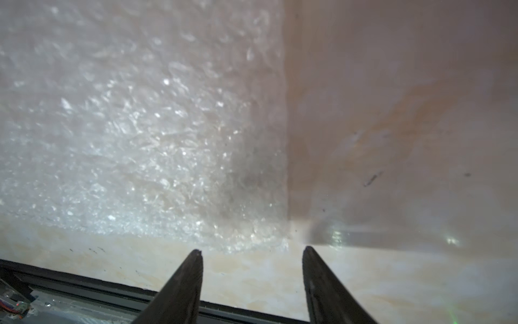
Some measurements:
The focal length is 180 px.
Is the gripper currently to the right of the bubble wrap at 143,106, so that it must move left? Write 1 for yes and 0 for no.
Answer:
1
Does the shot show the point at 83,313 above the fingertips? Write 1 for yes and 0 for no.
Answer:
0
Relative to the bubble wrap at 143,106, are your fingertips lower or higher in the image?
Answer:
lower
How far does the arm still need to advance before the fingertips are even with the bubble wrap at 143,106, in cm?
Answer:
~1.9 centimetres
